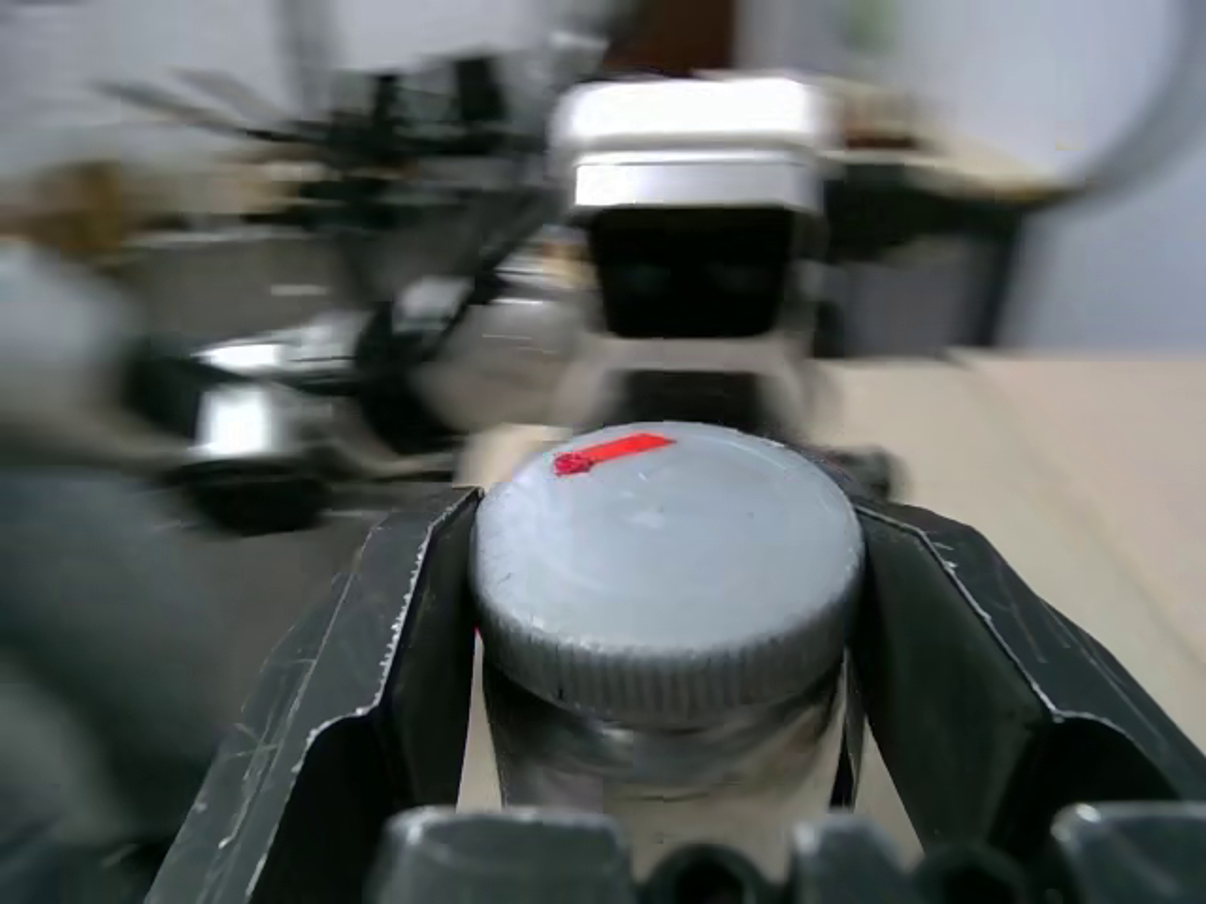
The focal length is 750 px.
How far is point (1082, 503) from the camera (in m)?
0.451
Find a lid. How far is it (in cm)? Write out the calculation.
Position in the image: (668, 565)
Endpoints: (473, 573), (858, 573)
Size in the image = 858 − 473 = 385 px
Real size ≈ 4.2 cm
Distance from the camera = focal length × real size ÷ size in the image = 750 × 4.2 ÷ 385 = 8.2 cm
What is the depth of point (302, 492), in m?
0.310
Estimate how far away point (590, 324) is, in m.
0.152
